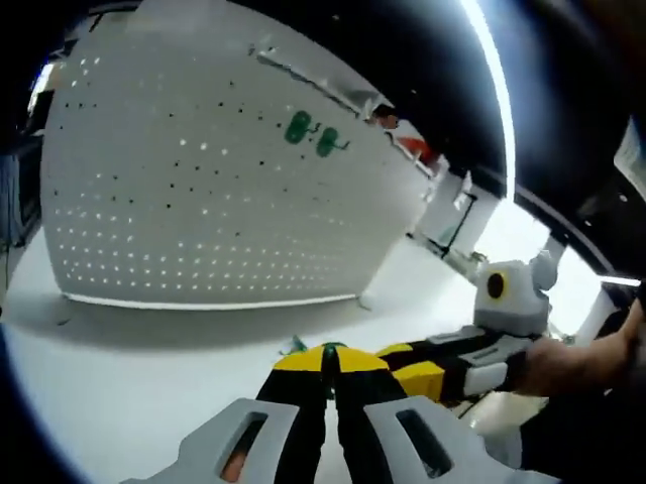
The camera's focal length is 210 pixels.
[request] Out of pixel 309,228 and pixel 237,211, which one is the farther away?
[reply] pixel 309,228
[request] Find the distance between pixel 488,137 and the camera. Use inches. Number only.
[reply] 99.8
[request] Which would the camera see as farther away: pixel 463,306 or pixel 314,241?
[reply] pixel 463,306
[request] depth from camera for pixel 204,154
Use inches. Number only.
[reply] 7.8
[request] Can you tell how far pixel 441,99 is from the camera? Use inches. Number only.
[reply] 89.7
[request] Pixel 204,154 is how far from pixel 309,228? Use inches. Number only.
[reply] 8.0
